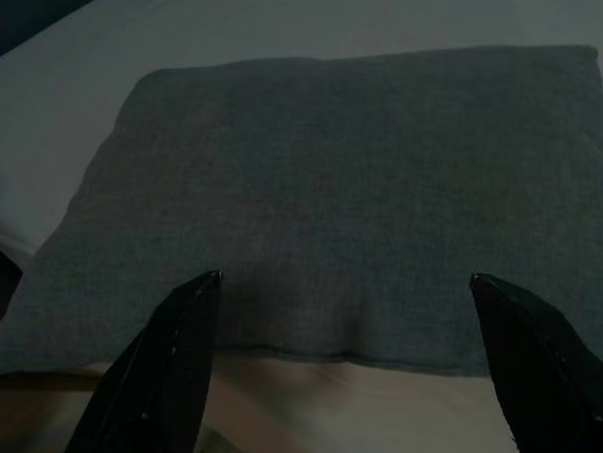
From the lens, the spot at (459, 157) is about 9.7 inches away.
Looking through the camera, the grey pillow at (354, 170) is about 9.7 inches away.
The distance from the camera to the spot at (256, 179) is 10.0 inches.
From the lens, the spot at (377, 125) is about 10.4 inches away.
From where the picture was taken, the spot at (423, 412) is about 10.4 inches away.
Between the spot at (518, 220) and the spot at (165, 164), the lens is nearest to the spot at (518, 220).
